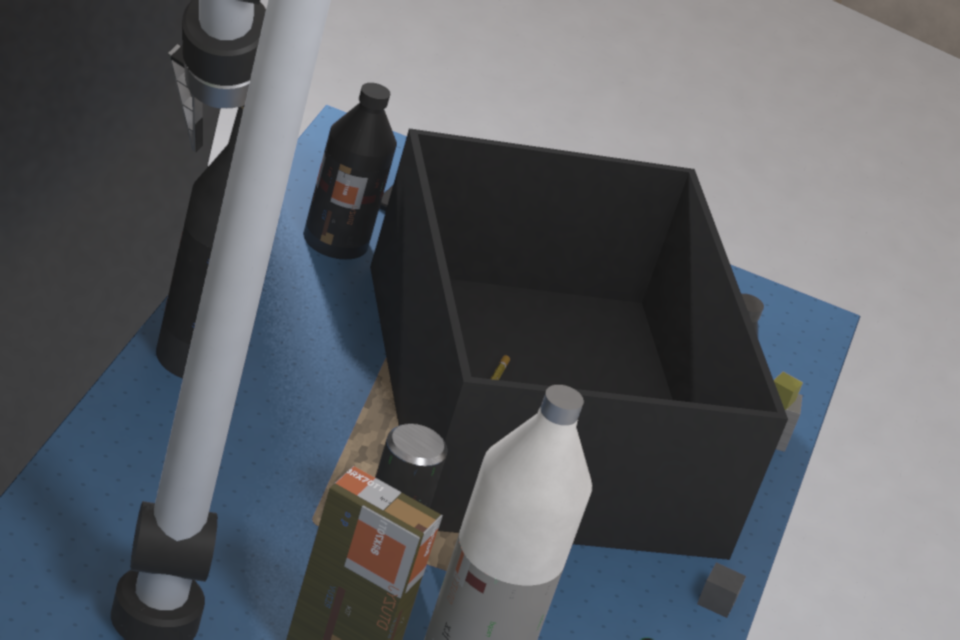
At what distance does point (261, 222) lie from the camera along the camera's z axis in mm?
1830

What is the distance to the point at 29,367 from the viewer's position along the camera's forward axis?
2.505 m

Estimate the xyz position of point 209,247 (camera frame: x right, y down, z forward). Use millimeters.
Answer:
(-242, -65, 2236)

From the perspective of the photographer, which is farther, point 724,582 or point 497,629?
point 724,582

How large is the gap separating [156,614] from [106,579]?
88 mm

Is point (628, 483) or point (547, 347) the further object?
point (547, 347)

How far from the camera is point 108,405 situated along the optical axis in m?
2.261

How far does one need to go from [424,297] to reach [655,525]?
29.8cm

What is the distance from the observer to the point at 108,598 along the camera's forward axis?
6.758 feet

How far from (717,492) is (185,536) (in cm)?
52.9

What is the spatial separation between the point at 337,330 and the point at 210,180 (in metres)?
0.280

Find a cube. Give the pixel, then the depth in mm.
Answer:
[787,388], 2429 mm

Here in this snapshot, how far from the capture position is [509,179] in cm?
249.3

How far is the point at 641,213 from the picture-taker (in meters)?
2.542

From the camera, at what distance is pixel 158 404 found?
2280mm

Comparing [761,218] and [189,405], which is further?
[761,218]

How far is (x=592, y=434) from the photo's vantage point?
2.192m

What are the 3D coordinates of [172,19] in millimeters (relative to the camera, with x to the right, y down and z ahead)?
(-310, -303, 2514)
